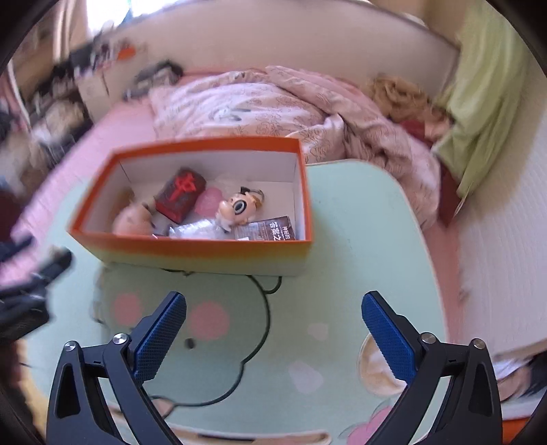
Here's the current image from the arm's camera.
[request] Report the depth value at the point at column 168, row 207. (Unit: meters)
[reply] 0.200 m.
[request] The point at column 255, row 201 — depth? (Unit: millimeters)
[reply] 208 mm.
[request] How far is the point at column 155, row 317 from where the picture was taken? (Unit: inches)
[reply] 3.0 in.
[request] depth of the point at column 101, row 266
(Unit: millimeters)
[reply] 188 mm.
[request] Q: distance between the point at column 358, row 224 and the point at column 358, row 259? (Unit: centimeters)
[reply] 4.6 cm.
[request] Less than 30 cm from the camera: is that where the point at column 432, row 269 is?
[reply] Yes.
